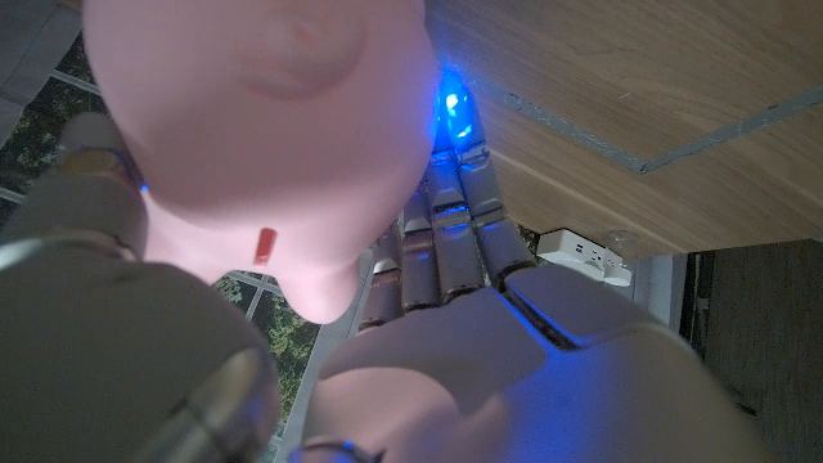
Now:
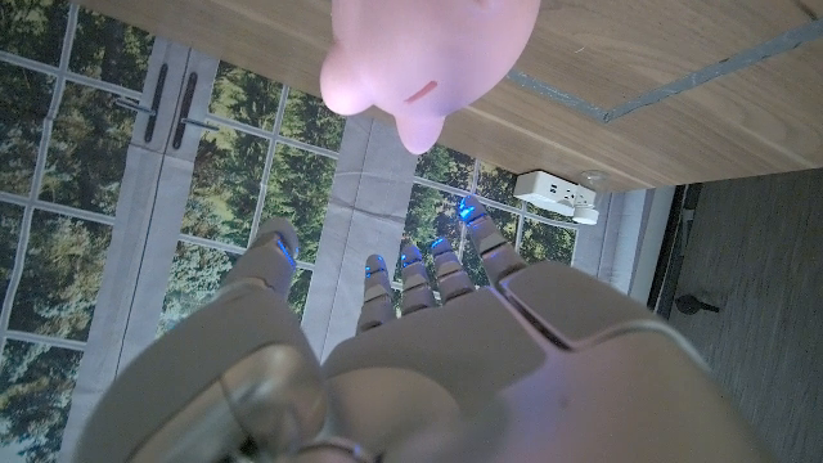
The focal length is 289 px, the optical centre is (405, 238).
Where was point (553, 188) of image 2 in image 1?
[579, 248]
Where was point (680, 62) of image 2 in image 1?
[727, 109]
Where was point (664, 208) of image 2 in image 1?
[677, 294]
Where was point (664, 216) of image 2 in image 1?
[678, 302]
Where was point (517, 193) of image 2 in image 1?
[541, 252]
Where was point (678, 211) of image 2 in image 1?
[692, 298]
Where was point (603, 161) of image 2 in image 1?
[634, 219]
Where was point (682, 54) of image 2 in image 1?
[729, 100]
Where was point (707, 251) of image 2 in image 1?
[731, 343]
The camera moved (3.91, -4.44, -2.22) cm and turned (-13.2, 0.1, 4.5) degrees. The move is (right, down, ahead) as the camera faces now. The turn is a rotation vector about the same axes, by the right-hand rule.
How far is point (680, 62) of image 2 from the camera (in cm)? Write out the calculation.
Same point in image 1: (727, 109)
Lens distortion: small, but non-square pixels can throw off triangulation
Depth by eye ≈ 24.1 cm
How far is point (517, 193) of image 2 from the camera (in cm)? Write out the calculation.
Same point in image 1: (541, 252)
Lens distortion: small
Corrected for the turn = (541, 252) rotated by (13.2, -0.1, -4.5) degrees = (541, 174)
Disparity in x = 541 − 517 = 24 px
Pixels from centre = 541 − 405 = 136 px
Depth = (focal length × move right − pixels from centre × move ahead) / disparity = (289 × 3.91 − 136 × (-2.22)) / 24 = (1129.99 − (-301.92)) / 24 = 1431.91 / 24 = 59.7 cm
